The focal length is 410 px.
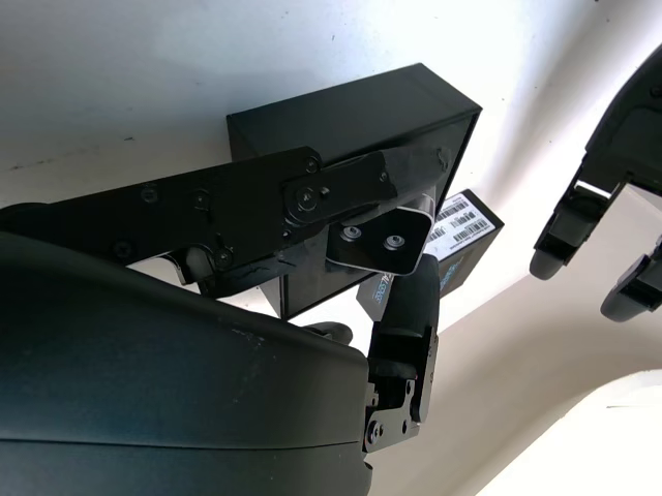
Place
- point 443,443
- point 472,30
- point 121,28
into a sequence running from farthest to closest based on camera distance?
point 443,443
point 472,30
point 121,28

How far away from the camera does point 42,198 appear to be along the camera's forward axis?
0.119 meters

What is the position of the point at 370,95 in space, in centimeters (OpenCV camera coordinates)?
(1.2, -5.7, 15.0)

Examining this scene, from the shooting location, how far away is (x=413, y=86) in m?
0.157

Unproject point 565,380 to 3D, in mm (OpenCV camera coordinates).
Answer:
(454, 266, 811)

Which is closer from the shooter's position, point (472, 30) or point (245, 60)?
point (245, 60)

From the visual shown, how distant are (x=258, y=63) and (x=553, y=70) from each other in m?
0.202

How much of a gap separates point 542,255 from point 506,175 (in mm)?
83

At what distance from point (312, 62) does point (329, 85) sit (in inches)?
0.51

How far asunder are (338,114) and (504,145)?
7.30 inches

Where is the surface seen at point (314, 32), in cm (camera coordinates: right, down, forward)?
(-0.8, -7.0, 13.0)

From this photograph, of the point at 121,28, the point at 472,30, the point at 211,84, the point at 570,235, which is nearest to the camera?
the point at 121,28

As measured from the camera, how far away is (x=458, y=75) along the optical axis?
19.2 cm

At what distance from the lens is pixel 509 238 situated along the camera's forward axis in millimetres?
505

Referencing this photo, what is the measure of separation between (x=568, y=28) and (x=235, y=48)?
193 millimetres

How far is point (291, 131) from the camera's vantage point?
13.2 centimetres

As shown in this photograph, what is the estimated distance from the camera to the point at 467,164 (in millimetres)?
273

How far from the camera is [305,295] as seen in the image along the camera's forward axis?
0.567 feet

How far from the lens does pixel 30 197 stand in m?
0.116

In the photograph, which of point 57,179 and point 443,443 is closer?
point 57,179

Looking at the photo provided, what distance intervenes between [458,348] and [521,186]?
493 millimetres

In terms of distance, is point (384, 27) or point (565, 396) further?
point (565, 396)

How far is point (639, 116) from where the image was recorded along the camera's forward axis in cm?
18.2
